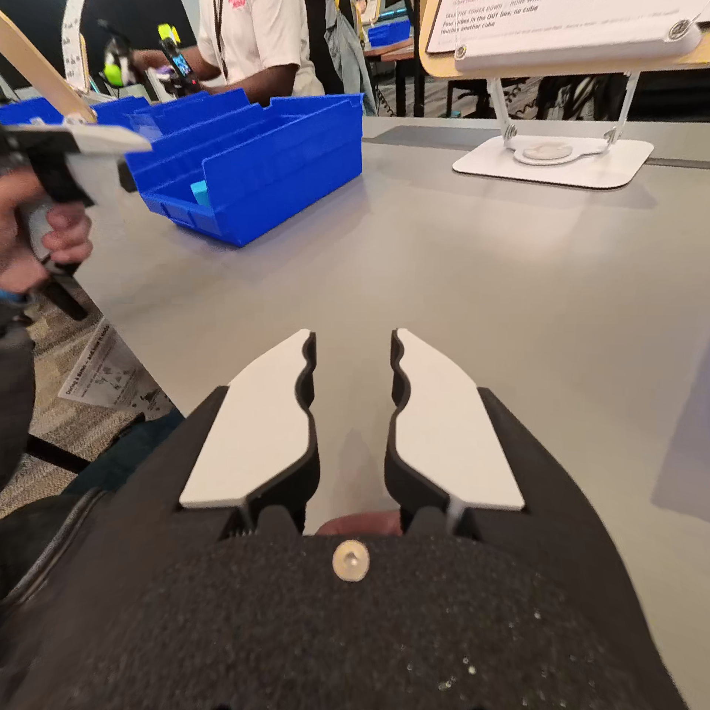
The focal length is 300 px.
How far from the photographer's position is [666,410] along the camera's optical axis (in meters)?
0.174

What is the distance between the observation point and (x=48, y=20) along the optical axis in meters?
2.362

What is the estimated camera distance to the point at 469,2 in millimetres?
335

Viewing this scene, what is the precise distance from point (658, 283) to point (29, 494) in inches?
64.27

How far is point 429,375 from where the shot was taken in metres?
0.097

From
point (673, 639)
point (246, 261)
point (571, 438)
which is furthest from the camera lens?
point (246, 261)

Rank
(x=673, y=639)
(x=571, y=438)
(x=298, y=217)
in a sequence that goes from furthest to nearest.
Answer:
(x=298, y=217) > (x=571, y=438) > (x=673, y=639)

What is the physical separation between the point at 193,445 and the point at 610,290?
311mm

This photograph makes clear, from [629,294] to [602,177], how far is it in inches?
9.00

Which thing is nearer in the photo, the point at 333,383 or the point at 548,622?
the point at 548,622

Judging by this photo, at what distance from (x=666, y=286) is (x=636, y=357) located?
90mm

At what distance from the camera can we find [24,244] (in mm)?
268

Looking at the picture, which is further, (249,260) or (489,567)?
(249,260)

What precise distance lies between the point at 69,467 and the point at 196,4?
4.669 metres

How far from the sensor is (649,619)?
0.120m

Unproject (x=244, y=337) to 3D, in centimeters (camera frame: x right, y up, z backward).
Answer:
(-10.2, 1.7, -27.5)

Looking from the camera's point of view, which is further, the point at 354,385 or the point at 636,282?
the point at 636,282

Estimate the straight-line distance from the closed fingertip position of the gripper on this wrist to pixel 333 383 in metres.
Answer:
0.087

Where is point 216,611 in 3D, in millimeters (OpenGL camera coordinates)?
(-20, -37, -44)

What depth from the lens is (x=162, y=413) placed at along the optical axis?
67.9 cm

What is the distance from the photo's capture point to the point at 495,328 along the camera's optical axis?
0.776 feet

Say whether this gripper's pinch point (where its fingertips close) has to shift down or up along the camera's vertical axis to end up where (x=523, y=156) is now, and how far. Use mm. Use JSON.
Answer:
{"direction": "up", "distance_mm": 279}

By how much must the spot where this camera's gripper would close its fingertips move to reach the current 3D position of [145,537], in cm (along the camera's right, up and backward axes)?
(-3.9, -4.4, 8.8)

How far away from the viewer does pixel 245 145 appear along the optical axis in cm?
33.3

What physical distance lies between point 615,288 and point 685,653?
0.231 meters

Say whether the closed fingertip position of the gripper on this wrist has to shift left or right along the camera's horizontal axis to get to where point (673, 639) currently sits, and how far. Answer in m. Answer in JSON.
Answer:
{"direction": "right", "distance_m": 0.125}

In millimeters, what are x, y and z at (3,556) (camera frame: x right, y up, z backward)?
(-313, -179, -265)
